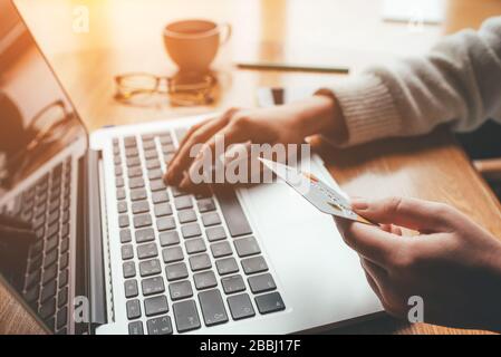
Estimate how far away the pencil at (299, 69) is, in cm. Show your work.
Opposite edges: (235, 65), (349, 71)
True size parallel to the image plane ≈ 22.1 cm
Apparent size = √((349 − 235)² + (71 − 65)²) = 114 px
Focal length ≈ 460 px
Depth = focal length × true size ÷ apparent size = 460 × 22.1 ÷ 114 = 89.2 cm
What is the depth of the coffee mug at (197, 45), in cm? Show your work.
Opposite edges: (162, 34), (230, 34)
True size parallel to the image plane ≈ 12.8 cm
Apparent size = 230 − 162 = 68 px
Depth = focal length × true size ÷ apparent size = 460 × 12.8 ÷ 68 = 86.6 cm
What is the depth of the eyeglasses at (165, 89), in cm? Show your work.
Opposite edges: (115, 88), (213, 90)
True size parallel to the image plane ≈ 18.2 cm
Apparent size = √((213 − 115)² + (90 − 88)²) = 98 px
Depth = focal length × true size ÷ apparent size = 460 × 18.2 ÷ 98 = 85.4 cm
